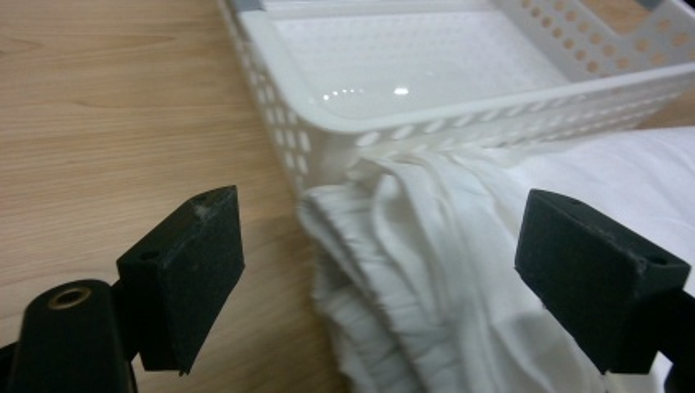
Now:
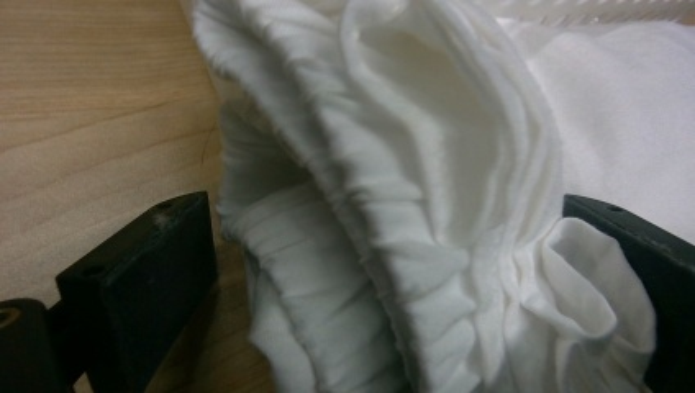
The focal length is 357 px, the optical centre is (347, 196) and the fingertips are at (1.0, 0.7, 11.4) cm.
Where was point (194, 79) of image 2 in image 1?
[269, 190]
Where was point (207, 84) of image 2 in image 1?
[281, 193]
